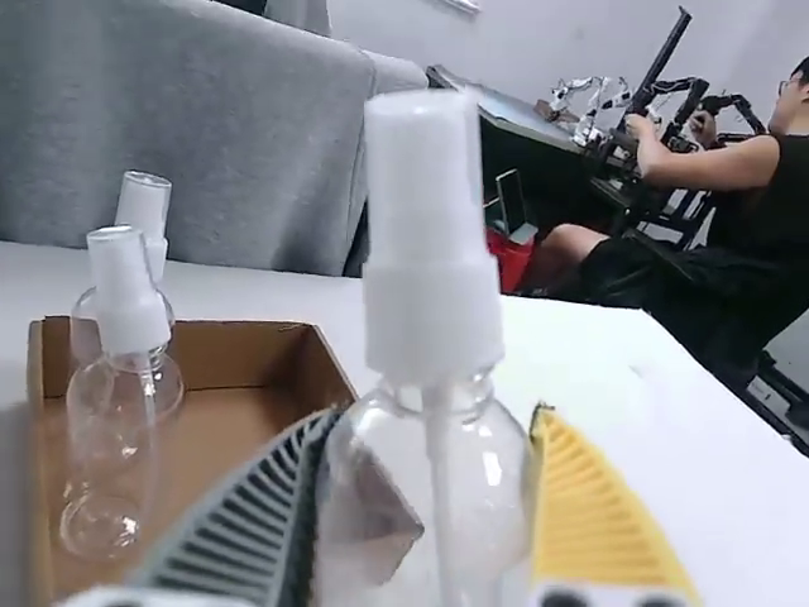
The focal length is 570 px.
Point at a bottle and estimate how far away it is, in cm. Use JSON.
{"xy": [116, 397], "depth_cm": 23.6}
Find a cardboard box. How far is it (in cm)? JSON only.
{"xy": [254, 376], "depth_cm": 35.8}
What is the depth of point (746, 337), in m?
1.419
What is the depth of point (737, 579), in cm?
37.0
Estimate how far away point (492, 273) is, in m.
0.095
